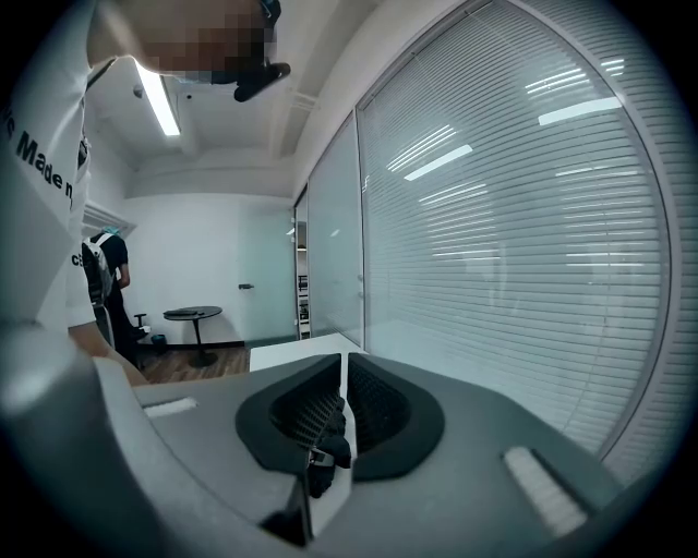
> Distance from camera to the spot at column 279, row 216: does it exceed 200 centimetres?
yes
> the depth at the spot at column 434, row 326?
I'd say 53 centimetres.
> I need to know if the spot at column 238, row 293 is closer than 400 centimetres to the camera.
yes
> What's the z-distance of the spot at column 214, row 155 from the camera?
That's 215 centimetres.
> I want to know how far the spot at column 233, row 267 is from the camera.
The camera is 243 centimetres from the spot at column 233, row 267.
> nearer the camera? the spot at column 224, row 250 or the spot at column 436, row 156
The spot at column 436, row 156 is closer to the camera.
